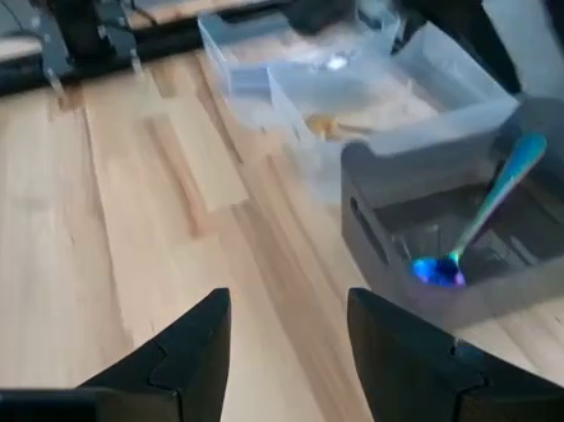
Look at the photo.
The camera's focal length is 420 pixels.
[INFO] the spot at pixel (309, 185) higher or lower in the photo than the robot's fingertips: Higher
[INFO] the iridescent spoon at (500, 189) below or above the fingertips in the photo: Above
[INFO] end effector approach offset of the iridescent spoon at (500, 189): 0.231 meters
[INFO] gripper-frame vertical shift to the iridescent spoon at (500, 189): Down by 0.030 meters
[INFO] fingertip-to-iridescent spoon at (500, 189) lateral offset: Right by 0.189 meters
